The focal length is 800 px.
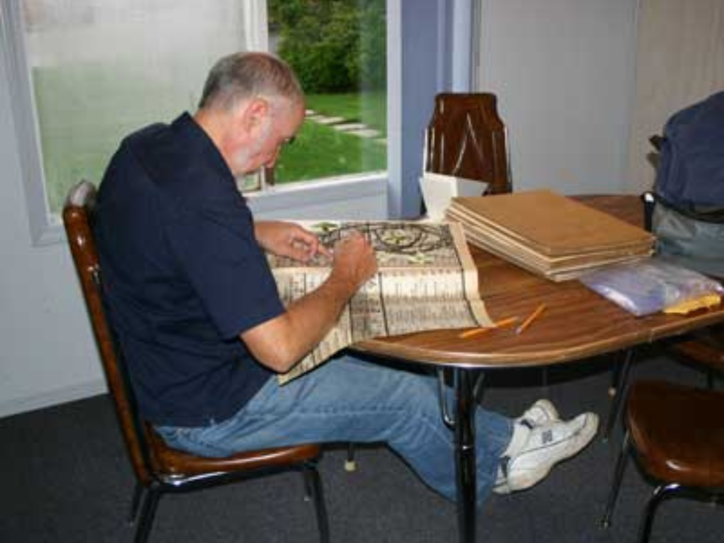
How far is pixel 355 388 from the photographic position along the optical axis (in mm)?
1583

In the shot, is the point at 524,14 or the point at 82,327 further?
the point at 524,14

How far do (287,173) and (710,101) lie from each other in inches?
60.6

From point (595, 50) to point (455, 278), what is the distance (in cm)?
229

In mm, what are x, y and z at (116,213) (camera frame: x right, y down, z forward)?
(-427, -101, 1381)

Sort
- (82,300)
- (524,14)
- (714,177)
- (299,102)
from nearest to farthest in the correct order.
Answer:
(299,102)
(714,177)
(82,300)
(524,14)

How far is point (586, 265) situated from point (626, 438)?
49cm

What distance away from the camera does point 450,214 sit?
73.2 inches

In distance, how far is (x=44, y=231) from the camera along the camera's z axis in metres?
2.49

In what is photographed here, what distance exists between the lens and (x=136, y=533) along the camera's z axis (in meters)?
1.69

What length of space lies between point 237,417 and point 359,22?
1.98 meters

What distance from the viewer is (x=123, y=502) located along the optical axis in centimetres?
215

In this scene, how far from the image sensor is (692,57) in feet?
11.3

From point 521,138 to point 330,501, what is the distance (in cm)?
183

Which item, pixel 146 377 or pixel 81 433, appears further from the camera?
pixel 81 433

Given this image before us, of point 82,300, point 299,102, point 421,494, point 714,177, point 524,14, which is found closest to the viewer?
point 299,102

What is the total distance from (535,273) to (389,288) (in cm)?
33

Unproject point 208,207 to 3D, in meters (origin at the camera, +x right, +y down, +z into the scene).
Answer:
(-0.25, -0.10, 1.27)

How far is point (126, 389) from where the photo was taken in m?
1.47

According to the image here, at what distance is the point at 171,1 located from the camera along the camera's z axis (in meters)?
2.57

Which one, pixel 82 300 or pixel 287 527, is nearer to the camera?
pixel 287 527

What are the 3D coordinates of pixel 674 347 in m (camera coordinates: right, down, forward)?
(0.83, 0.20, 2.10)

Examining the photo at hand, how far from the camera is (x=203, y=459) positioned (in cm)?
155
